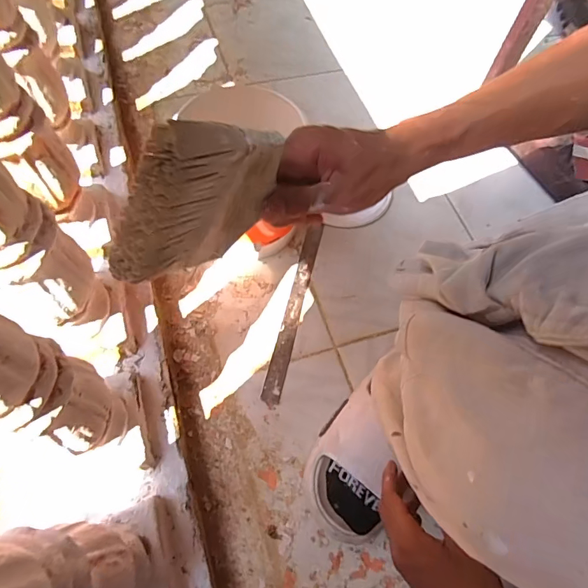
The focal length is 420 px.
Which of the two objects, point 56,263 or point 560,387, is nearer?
point 560,387

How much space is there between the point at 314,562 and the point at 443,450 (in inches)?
16.50

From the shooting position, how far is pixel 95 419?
1.261 feet

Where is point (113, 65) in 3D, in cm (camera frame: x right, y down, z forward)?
(-37.6, -47.3, 89.7)

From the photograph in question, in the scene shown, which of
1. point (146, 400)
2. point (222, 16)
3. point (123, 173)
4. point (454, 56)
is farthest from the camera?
point (454, 56)

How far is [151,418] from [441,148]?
43.7 centimetres

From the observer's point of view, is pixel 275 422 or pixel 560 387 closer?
pixel 560 387

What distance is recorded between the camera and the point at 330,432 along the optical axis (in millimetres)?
517

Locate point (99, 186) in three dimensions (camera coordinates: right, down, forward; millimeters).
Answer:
(-299, -163, 652)

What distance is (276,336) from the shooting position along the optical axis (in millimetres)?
632

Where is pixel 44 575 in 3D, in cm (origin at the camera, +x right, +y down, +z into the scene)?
(-14.9, 16.9, 24.3)

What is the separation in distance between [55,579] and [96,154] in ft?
2.03

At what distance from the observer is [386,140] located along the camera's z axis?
31.8cm

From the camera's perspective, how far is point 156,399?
0.53 meters

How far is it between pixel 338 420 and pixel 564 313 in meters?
0.43

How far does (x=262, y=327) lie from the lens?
0.63 metres

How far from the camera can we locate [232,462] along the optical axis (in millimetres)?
538

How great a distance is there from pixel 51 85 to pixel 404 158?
0.52 meters

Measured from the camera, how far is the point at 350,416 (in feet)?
1.68

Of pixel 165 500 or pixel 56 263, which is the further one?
pixel 165 500

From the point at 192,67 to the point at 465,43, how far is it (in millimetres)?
1185

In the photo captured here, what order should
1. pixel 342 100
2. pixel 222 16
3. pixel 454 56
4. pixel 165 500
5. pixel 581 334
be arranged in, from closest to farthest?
pixel 581 334 → pixel 165 500 → pixel 342 100 → pixel 222 16 → pixel 454 56

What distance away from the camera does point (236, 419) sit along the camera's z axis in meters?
0.56
